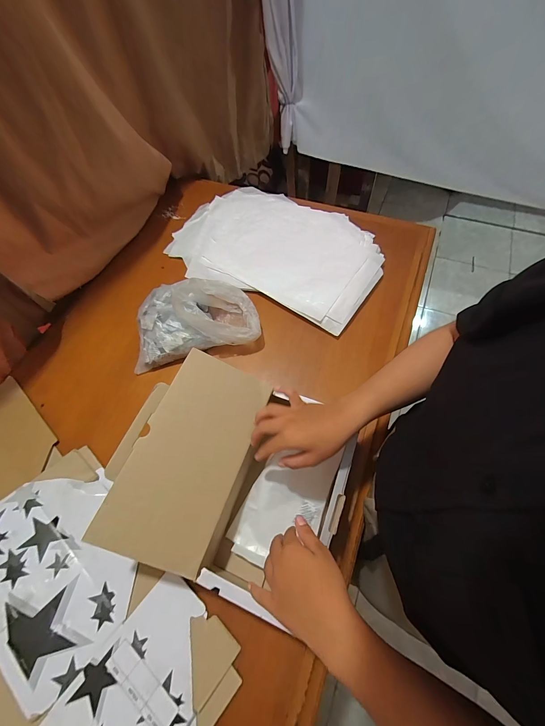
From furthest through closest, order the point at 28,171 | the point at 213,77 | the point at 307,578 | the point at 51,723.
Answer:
1. the point at 213,77
2. the point at 28,171
3. the point at 51,723
4. the point at 307,578

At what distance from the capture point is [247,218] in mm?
747

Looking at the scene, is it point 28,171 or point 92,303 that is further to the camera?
point 92,303

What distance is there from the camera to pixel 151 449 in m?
0.387

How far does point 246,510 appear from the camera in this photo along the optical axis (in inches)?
17.87

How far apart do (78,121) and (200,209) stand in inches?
12.82

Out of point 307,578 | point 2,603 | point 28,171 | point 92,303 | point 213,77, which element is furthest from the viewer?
point 213,77

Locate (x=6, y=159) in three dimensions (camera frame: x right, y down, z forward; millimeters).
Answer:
(-453, -347, 480)

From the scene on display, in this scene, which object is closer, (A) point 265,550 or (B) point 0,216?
(A) point 265,550

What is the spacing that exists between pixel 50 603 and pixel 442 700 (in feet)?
1.613

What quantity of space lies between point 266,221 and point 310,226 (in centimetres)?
11.7

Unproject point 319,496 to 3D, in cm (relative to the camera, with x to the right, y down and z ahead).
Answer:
(7.4, 21.3, 44.7)

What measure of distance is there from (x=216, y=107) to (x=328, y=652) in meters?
1.343

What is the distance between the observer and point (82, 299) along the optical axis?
2.330 feet

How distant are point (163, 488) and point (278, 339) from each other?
1.224 feet

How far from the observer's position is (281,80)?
0.889 m

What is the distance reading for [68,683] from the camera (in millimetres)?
363

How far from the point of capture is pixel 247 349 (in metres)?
0.607

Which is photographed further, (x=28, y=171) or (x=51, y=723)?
(x=28, y=171)

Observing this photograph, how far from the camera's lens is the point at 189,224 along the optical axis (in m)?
0.790

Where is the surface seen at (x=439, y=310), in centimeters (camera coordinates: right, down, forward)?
(93.8, -29.6, 158.6)

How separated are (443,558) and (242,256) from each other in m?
0.679

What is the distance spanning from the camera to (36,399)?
580 mm
